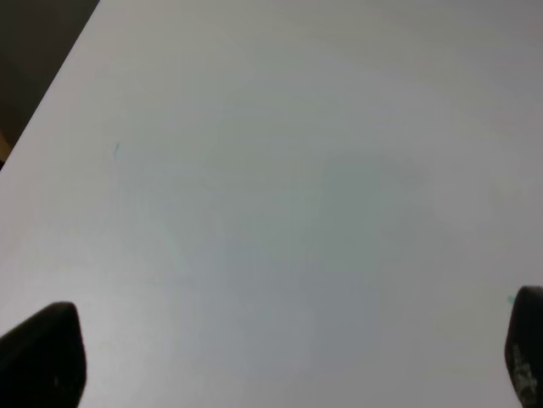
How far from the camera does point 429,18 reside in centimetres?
59.2

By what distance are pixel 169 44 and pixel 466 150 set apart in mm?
311

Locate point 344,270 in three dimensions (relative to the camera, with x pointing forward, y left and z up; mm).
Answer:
(395, -53, -49)

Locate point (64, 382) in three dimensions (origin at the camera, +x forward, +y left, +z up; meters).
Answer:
(0.088, 0.036, -0.030)

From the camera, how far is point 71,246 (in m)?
0.39

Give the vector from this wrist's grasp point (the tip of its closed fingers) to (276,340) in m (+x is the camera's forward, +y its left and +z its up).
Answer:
(0.236, 0.003, -0.063)

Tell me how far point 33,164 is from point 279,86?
0.23m

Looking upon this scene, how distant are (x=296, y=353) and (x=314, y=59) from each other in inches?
12.15

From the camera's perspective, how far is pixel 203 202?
421 millimetres

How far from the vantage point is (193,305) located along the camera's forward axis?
0.37 metres

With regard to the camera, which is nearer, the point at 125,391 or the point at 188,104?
the point at 125,391

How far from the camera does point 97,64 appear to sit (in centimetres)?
50.8

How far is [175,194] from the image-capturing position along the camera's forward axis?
0.42 meters

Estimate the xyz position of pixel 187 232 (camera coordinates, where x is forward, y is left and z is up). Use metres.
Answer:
(0.404, 0.069, -0.020)

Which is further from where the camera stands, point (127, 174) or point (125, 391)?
point (127, 174)

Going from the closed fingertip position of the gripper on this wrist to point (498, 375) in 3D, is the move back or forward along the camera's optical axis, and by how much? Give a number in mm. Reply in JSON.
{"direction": "back", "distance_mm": 24}

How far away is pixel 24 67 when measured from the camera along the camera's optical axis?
1212mm

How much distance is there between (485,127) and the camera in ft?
1.61

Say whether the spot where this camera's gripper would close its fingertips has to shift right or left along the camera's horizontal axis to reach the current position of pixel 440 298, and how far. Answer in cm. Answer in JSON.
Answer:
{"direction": "right", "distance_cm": 12.0}

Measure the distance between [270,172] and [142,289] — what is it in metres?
0.15

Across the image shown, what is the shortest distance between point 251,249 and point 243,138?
115 mm

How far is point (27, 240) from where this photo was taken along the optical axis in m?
0.39

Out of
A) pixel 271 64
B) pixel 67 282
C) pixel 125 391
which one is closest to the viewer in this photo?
pixel 125 391

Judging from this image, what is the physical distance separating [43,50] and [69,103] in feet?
2.67

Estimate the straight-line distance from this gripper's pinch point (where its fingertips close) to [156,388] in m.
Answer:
0.24

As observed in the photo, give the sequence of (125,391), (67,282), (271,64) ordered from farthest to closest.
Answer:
(271,64)
(67,282)
(125,391)

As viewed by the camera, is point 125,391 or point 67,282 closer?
point 125,391
